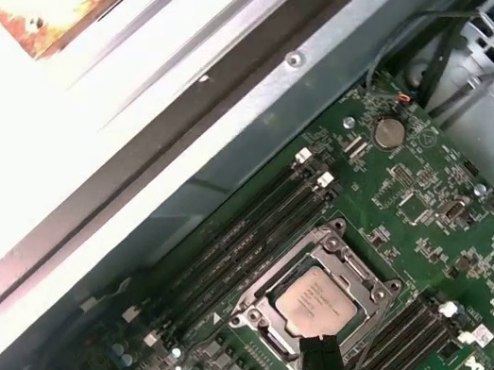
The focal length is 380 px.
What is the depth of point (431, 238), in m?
0.254
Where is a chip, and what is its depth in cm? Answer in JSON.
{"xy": [312, 303], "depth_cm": 24.3}
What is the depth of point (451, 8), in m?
0.254
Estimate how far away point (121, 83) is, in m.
0.270
